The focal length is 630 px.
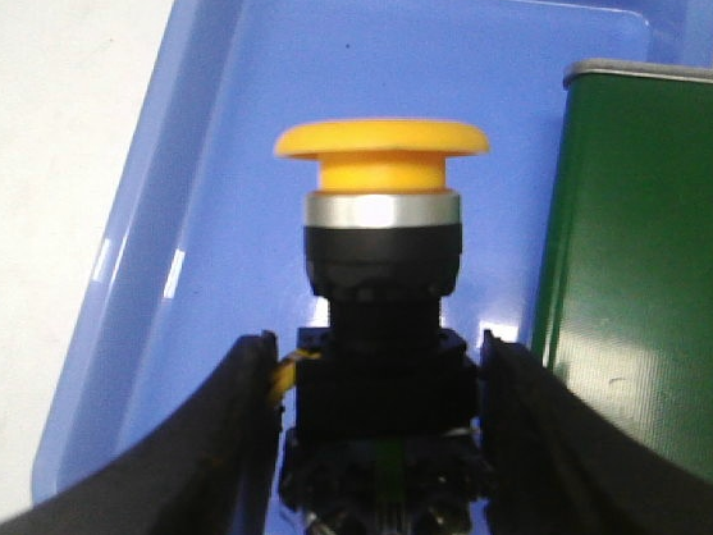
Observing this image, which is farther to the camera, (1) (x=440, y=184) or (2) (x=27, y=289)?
(2) (x=27, y=289)

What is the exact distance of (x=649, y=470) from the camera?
77 mm

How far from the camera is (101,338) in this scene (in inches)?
11.47

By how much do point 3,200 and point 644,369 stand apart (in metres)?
0.328

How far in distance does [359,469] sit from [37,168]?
1.015 ft

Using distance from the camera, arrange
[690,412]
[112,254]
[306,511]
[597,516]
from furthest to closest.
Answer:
[112,254], [690,412], [306,511], [597,516]

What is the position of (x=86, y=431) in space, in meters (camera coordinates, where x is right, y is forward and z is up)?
(-0.120, 0.290, -0.073)

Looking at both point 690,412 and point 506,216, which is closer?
point 690,412

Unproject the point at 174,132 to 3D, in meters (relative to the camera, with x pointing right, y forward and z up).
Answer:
(-0.091, 0.316, 0.068)

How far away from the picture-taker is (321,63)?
336 millimetres

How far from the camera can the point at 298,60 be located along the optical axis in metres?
0.339

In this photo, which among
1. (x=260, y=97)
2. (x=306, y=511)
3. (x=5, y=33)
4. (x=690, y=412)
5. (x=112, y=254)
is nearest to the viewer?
(x=306, y=511)

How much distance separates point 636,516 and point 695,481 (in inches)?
0.49

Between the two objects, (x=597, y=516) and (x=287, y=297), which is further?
(x=287, y=297)

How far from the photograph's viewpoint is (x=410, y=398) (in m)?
0.111

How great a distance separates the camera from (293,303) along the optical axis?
0.315 m

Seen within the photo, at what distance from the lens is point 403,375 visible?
0.362 feet

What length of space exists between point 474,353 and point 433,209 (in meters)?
0.193

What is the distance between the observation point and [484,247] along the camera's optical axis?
0.986 ft

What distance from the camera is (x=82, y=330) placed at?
0.950ft

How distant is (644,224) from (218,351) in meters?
0.202

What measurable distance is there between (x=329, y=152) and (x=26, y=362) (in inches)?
11.01

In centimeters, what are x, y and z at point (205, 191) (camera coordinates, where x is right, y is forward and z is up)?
(-7.9, 33.2, 4.0)
